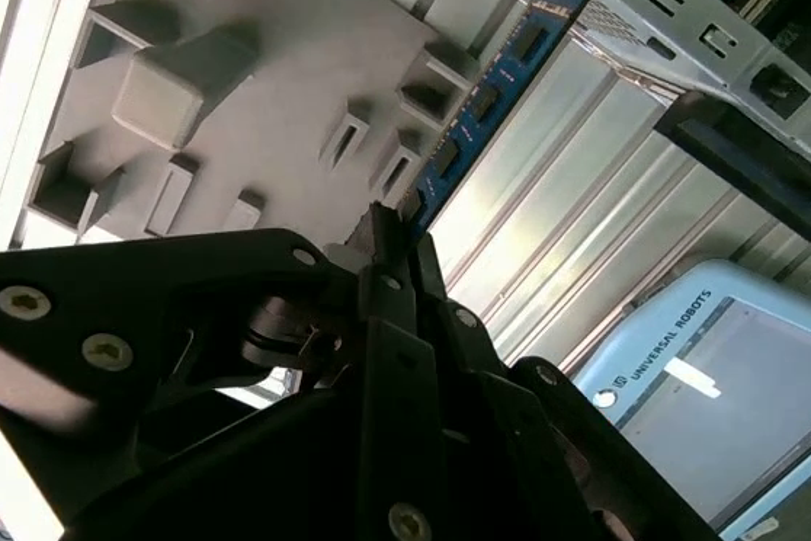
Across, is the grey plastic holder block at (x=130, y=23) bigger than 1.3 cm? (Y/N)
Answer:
Y
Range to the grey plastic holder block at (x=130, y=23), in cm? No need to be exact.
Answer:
30 cm, roughly.
